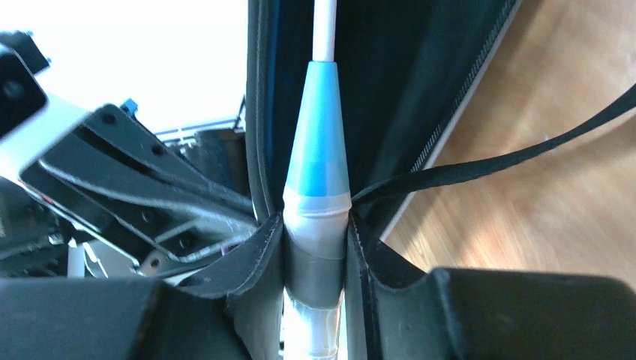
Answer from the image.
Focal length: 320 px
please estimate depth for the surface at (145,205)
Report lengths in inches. Around 7.8 inches.
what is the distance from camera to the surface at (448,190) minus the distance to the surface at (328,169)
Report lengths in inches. The surface at (448,190) sits 2.6 inches further back.
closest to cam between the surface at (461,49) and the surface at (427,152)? The closer one is the surface at (461,49).
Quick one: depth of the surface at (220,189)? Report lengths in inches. Approximately 7.2 inches.
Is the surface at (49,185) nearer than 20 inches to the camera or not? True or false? True.
